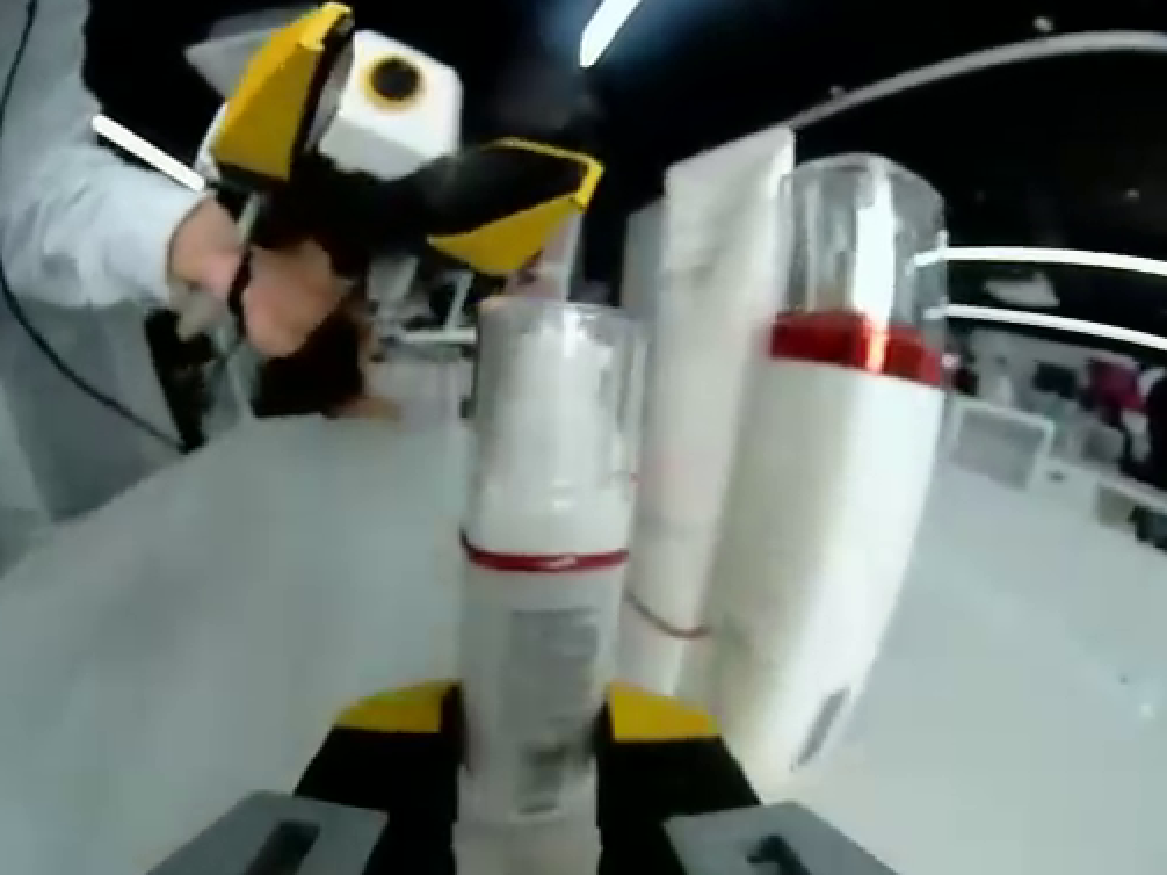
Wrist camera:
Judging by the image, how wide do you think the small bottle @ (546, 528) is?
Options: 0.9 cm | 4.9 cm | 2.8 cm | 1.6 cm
2.8 cm
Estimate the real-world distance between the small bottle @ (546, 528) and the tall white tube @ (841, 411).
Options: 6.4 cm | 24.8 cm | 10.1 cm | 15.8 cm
6.4 cm
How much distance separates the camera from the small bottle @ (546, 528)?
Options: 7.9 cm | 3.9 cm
7.9 cm
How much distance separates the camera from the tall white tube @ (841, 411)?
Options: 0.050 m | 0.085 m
0.085 m
